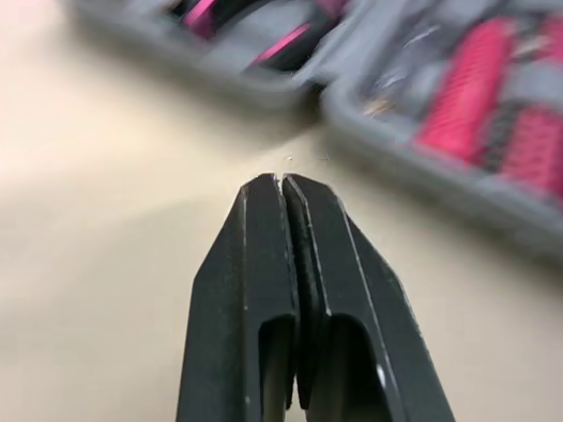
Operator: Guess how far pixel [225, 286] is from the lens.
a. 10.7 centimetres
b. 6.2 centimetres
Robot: b
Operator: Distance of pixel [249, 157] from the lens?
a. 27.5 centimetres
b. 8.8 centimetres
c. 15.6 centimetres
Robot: c
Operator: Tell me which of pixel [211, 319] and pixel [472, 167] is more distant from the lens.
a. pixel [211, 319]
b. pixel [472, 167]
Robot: b
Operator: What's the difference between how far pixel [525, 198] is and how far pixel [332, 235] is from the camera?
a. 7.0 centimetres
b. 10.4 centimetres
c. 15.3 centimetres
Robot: a
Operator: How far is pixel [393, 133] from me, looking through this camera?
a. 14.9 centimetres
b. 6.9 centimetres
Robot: a
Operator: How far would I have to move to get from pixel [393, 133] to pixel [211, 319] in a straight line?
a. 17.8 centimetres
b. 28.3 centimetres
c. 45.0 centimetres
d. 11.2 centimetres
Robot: d
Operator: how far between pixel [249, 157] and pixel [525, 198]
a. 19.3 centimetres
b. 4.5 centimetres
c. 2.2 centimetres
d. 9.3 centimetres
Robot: d
